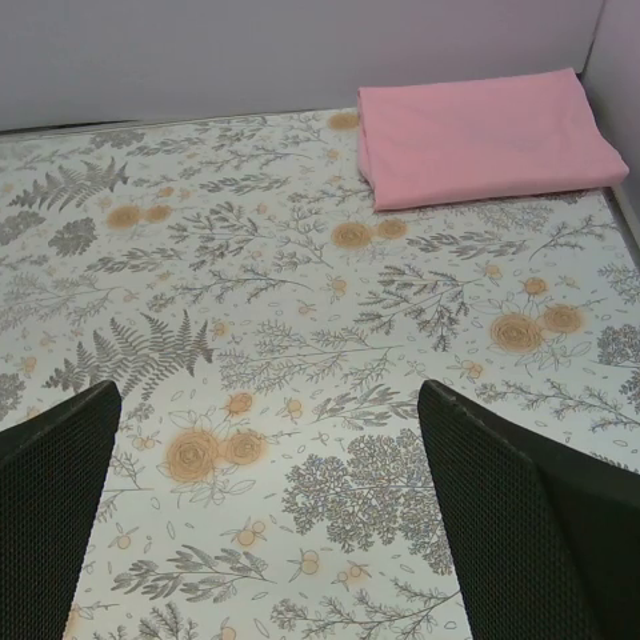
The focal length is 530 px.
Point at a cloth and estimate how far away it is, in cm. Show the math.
Position in the image: (502, 136)
Edge pixels: (359, 150), (596, 128)
Apparent span = √((596 − 359)² + (150 − 128)²) = 238 px
Actual span ≈ 23.8 cm
Depth = focal length × actual span / apparent span = 530 × 23.8 / 238 = 53.0 cm
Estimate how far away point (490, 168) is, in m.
0.514
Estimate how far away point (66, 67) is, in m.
0.702
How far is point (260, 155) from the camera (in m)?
0.628
